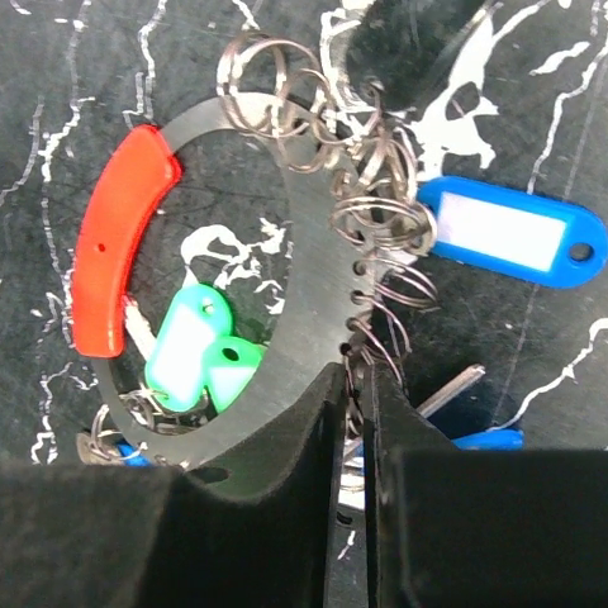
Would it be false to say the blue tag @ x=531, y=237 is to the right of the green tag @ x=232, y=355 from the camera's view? No.
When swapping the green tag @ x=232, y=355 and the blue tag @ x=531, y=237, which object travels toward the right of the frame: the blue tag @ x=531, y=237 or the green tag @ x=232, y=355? The green tag.
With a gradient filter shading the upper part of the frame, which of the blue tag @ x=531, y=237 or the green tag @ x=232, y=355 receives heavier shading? The blue tag.
